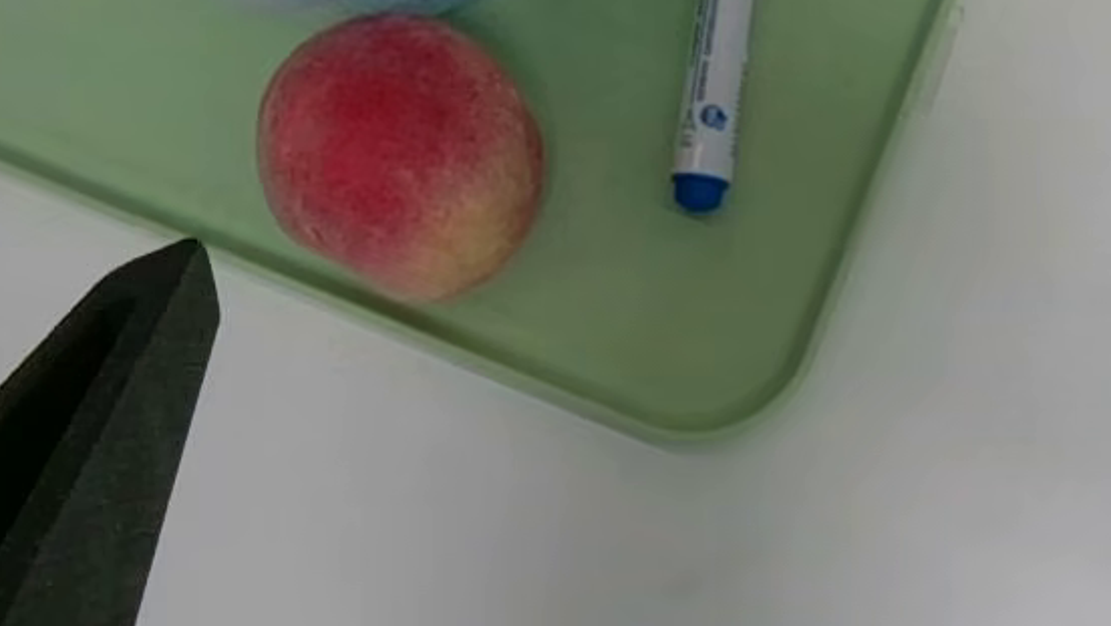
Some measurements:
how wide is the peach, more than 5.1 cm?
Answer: Yep.
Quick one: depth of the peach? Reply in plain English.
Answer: Close to 31.2 cm.
